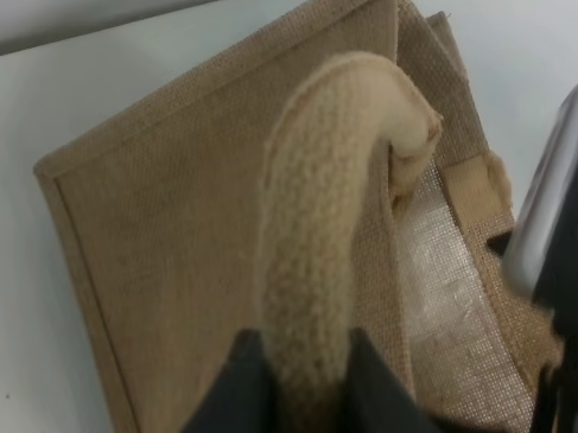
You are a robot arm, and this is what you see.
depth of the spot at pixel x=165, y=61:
43 centimeters
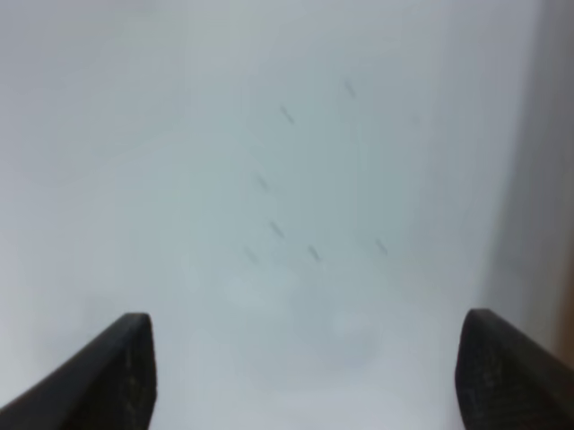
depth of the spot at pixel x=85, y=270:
31 centimeters
